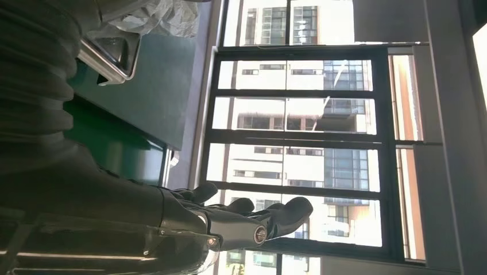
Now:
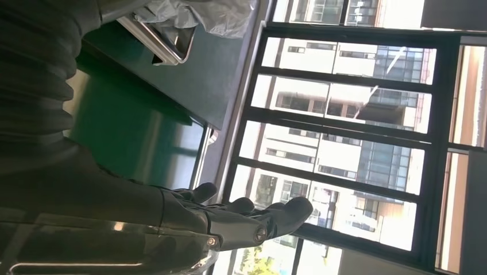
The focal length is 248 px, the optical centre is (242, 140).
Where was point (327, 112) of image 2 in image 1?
[287, 127]
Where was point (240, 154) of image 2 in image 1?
[208, 178]
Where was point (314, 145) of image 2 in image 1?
[279, 159]
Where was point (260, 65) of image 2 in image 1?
[216, 88]
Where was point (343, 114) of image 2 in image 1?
[302, 128]
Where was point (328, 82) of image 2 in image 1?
[283, 98]
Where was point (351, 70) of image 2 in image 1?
[303, 86]
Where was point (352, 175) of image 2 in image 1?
[319, 185]
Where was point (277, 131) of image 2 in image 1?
[242, 151]
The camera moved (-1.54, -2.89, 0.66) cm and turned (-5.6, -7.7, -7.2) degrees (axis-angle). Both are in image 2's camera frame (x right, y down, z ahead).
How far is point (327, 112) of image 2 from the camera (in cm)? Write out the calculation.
In image 1: (287, 127)
Lens distortion: small
Corrected for the turn = (287, 127) rotated by (5.6, 7.7, 7.2) degrees = (326, 110)
Shift in y = 110 - 112 = -2 px, too small to triangulate
Depth: about 237.8 cm
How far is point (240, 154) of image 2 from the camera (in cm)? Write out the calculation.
In image 1: (208, 178)
Lens distortion: small
Corrected for the turn = (208, 178) rotated by (5.6, 7.7, 7.2) degrees = (239, 151)
Shift in y = 151 - 154 = -3 px, too small to triangulate
Depth: about 251.3 cm
